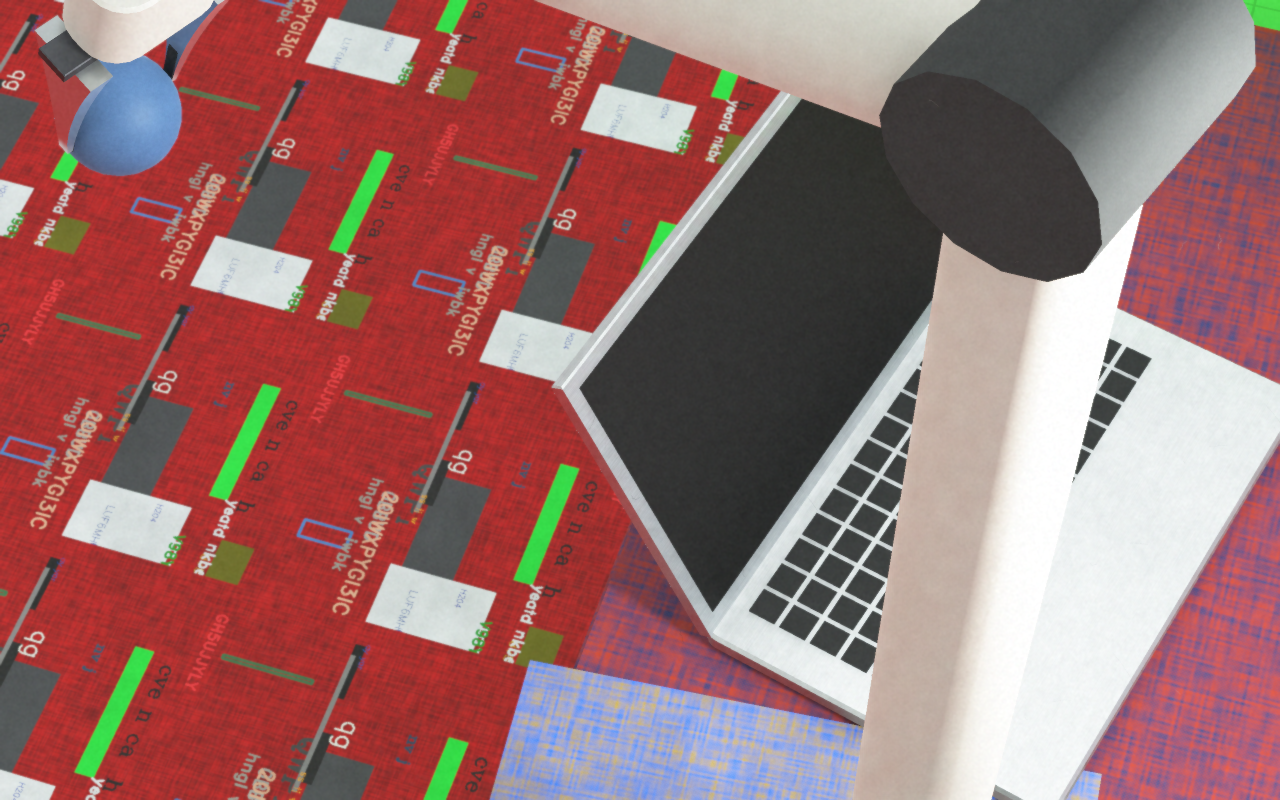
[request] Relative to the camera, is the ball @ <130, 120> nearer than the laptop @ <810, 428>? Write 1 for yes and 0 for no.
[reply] 1
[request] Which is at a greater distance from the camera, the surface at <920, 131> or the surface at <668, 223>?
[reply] The surface at <668, 223>
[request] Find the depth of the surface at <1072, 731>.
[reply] About 5.0 ft
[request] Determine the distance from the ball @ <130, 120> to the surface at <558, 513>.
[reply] About 4.3 ft
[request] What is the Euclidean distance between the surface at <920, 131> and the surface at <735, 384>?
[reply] About 2.3 ft
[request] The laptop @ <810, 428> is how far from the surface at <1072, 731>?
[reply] About 0.7 ft
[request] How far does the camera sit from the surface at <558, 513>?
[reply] About 8.4 ft
